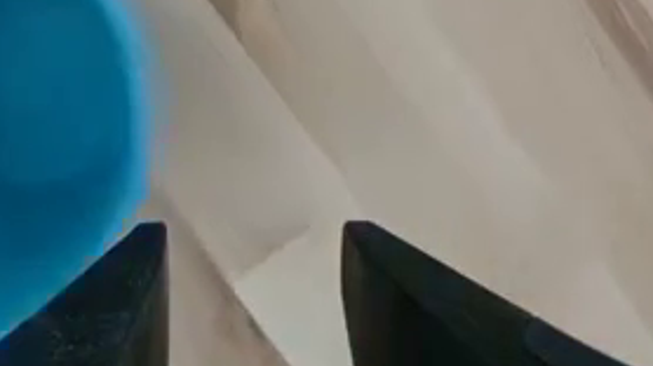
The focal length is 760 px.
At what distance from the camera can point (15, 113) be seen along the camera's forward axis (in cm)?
20.9

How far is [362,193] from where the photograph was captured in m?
0.228

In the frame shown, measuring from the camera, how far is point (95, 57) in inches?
8.20

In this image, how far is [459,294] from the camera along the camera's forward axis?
8.6 centimetres

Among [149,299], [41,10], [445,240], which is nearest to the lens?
[149,299]

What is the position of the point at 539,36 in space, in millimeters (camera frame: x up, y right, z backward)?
(41, 58, -224)

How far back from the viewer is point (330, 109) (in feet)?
0.727

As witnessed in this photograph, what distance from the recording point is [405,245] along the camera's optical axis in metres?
0.102

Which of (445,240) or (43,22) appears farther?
(445,240)

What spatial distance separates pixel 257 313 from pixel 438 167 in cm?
6.8

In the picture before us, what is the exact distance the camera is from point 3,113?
8.21 inches

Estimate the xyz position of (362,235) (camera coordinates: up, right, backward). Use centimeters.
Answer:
(-0.7, 0.4, -10.5)

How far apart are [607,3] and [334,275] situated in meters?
0.108

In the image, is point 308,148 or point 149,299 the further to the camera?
point 308,148

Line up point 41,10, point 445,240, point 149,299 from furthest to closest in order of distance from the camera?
point 445,240 > point 41,10 > point 149,299

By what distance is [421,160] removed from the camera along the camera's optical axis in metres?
0.228

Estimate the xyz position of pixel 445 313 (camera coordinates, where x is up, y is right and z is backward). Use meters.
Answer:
(-0.013, 0.011, -0.081)

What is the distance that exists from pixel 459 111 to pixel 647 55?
0.176 ft

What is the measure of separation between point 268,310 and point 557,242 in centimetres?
8.6

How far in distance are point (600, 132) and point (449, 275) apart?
155mm

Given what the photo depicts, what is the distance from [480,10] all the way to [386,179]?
0.054 meters

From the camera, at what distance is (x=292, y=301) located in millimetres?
233

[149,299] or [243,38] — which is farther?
[243,38]
